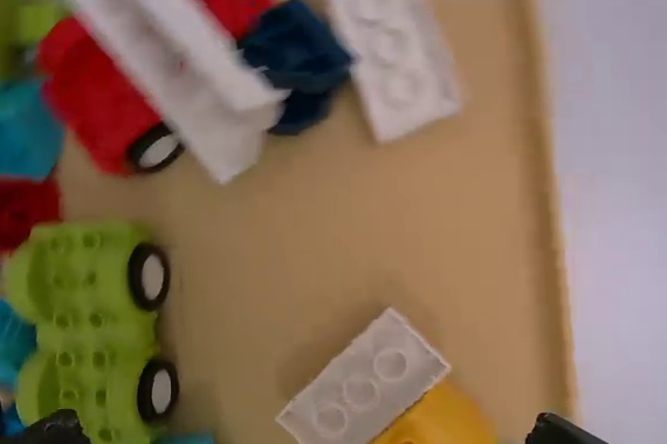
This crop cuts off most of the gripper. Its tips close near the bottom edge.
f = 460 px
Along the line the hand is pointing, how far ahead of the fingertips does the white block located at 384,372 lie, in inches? Estimated 2.7 inches.
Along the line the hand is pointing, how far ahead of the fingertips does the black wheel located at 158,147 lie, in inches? Estimated 4.6 inches.
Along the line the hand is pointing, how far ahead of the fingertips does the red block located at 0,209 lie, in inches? Estimated 4.5 inches.
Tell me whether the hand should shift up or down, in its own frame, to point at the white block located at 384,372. For pointing at the white block located at 384,372, the required vertical shift in gripper coordinates is down.
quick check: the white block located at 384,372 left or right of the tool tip Right!
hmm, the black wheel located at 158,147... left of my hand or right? Should be left.
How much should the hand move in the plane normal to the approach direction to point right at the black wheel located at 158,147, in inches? In the gripper frame, pointing the fingers straight at the black wheel located at 158,147 calls for a shift of 2.3 inches to the left and 1.5 inches up.
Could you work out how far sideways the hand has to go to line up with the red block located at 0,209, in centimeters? 13.0 centimeters to the left to line up with the red block located at 0,209.
